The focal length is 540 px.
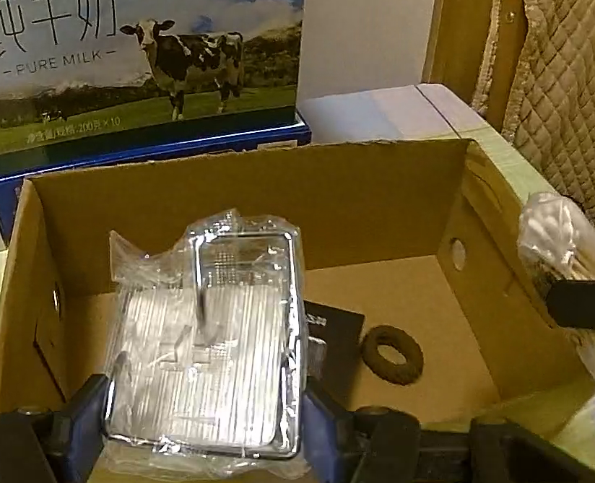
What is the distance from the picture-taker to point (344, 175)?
0.394 m

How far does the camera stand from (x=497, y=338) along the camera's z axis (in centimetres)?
39.3

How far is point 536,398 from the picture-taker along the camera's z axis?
0.807 feet

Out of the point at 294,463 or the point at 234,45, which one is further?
the point at 234,45

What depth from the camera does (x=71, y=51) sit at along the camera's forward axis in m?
0.342

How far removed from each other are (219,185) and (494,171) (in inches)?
7.88

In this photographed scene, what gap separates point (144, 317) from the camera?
144mm

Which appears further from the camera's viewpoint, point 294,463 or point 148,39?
point 148,39

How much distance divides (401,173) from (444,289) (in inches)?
4.67

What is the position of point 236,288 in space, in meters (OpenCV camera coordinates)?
(-0.017, 0.013, 0.152)

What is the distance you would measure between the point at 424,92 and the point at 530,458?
686mm

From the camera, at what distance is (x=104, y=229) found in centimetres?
37.5

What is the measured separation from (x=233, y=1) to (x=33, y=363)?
0.282 metres

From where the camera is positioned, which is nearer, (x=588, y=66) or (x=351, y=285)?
(x=351, y=285)

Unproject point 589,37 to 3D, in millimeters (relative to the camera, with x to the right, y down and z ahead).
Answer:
(458, -306, 696)

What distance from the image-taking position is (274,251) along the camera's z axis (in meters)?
0.159

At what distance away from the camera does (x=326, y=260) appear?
1.506ft

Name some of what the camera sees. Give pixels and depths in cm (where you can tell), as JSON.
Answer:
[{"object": "flat black packet", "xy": [331, 333], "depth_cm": 36.8}, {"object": "dark ring", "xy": [393, 354]}, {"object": "open brown cardboard box", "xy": [407, 188], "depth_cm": 41.8}]
